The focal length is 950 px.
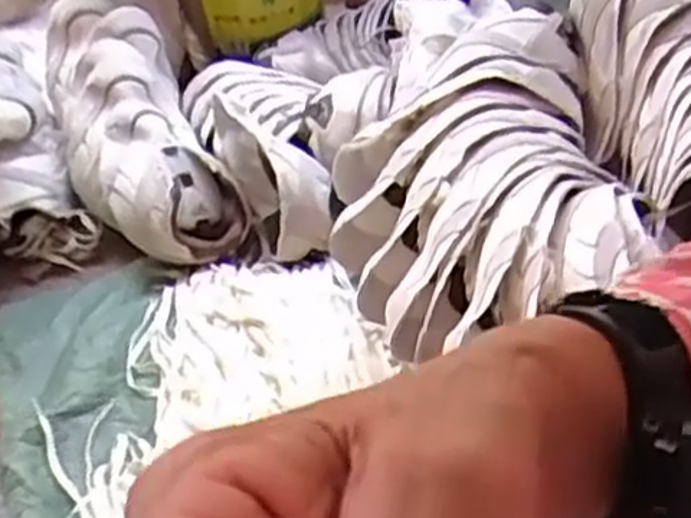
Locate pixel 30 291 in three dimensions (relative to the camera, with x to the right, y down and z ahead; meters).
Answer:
(-0.362, 0.037, 1.207)

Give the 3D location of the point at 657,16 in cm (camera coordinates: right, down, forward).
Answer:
(30.0, -23.6, 87.8)

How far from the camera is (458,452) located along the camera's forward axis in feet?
0.529

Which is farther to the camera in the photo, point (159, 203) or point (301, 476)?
point (159, 203)

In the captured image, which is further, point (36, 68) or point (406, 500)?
point (36, 68)

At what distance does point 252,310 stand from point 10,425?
0.249 meters

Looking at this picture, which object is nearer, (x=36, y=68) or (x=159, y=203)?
(x=159, y=203)

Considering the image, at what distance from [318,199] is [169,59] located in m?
0.400

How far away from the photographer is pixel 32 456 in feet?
3.133

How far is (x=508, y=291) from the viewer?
2.358ft

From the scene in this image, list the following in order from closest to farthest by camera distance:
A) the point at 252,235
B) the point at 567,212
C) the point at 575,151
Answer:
the point at 567,212, the point at 575,151, the point at 252,235

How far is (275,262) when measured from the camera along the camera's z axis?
1126mm

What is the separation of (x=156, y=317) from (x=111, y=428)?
14.3 centimetres

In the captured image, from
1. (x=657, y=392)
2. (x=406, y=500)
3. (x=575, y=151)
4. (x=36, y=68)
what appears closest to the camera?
(x=406, y=500)

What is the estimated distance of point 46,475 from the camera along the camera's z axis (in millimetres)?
946

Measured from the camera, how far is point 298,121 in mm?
1210

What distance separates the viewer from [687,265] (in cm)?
31.9

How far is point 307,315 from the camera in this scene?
104.7 cm

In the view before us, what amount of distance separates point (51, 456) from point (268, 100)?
20.88 inches

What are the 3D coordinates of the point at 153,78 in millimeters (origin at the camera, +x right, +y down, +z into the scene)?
(-239, -232, 1273)

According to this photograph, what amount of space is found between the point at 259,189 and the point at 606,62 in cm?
51.1

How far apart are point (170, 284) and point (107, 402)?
0.571 feet

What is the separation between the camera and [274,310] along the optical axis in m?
1.043
